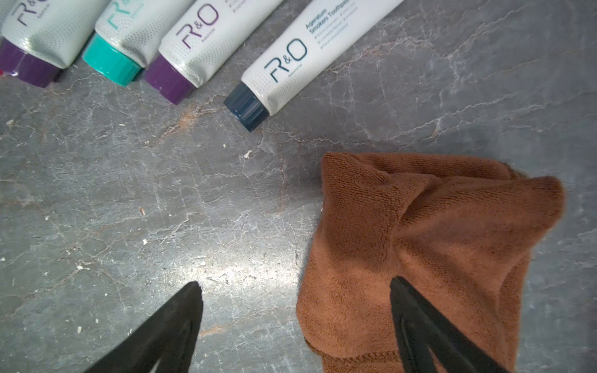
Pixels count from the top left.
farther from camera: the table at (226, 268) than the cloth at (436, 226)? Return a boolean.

true

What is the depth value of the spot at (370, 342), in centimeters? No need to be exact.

The range from the camera to the spot at (370, 342) is 14 cm.

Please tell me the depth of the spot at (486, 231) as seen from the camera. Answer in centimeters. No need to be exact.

Relative to the camera, the spot at (486, 231) sits at a depth of 13 cm.

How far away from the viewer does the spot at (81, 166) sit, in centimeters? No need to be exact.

The distance from the camera to the spot at (81, 166) is 18 cm.

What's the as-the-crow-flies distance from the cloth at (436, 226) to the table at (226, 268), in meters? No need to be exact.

Straight-line distance, the cloth at (436, 226) to the table at (226, 268): 0.16 m.

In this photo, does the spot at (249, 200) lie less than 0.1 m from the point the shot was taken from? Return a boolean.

false

